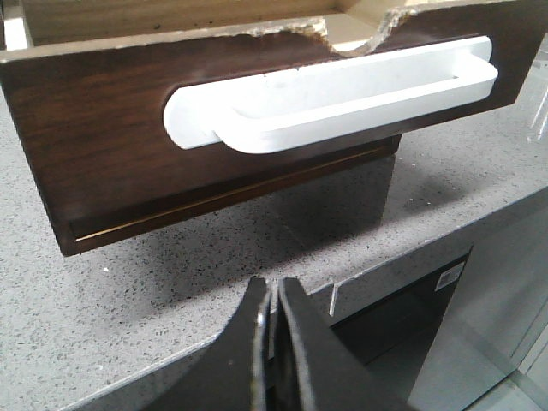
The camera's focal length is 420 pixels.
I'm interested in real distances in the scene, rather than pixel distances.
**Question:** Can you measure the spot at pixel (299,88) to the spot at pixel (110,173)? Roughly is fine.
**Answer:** Around 102 mm

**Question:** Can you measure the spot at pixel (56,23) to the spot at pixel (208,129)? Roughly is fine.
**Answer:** Around 233 mm

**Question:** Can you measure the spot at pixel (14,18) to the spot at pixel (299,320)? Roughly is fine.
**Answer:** Around 275 mm

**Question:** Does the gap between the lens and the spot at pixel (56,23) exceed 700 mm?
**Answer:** No

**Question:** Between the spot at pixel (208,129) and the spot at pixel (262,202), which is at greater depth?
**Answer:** The spot at pixel (262,202)

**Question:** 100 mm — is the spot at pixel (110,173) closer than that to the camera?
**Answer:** No

